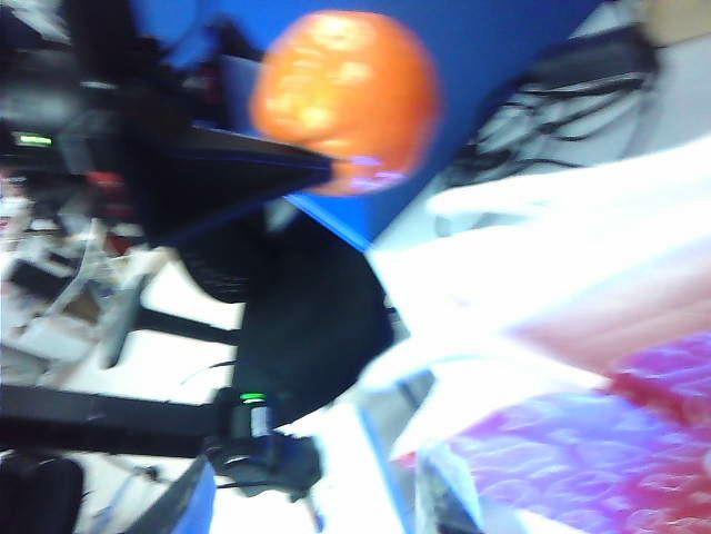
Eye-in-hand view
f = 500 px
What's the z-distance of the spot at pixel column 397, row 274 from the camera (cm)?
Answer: 63.6 cm
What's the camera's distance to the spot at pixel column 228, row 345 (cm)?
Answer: 139.2 cm
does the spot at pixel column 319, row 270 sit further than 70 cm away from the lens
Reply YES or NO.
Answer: YES
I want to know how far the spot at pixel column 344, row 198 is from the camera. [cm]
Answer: 64.6 cm
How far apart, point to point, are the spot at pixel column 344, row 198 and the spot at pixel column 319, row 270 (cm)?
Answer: 63.1 cm
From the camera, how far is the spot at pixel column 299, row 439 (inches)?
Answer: 21.8 in
